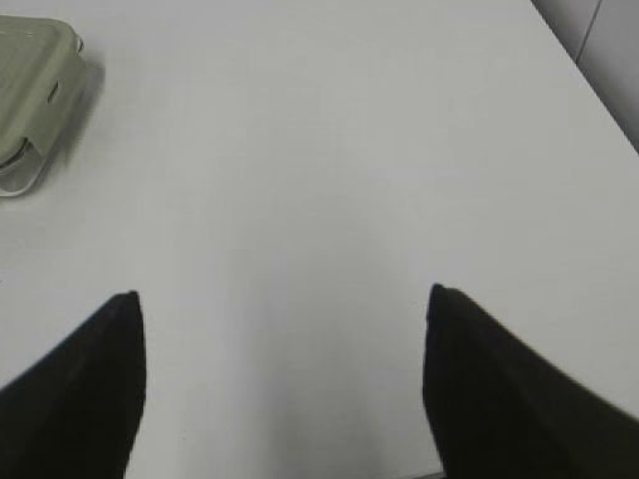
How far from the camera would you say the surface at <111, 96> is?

Roughly 18.6 in.

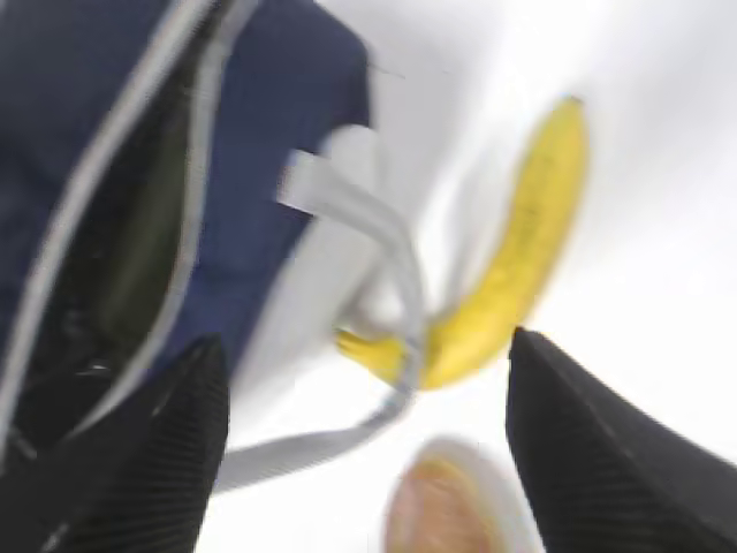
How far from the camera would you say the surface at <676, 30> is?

Roughly 12.6 in.

